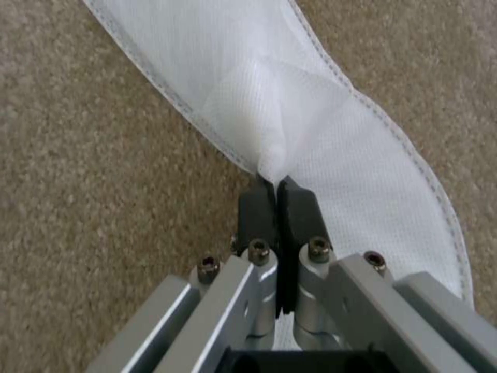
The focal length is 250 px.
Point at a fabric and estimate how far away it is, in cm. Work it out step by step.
Location: (244, 68)
Opposite edges: (259, 172), (349, 81)
Span in pixels = √((349 − 259)² + (172 − 81)²) = 128 px
Real span ≈ 7.0 cm
Depth = focal length × real span ÷ span in pixels = 250 × 7.0 ÷ 128 = 13.7 cm
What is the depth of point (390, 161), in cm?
13.9
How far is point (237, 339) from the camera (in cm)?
7.2
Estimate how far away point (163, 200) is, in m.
0.116
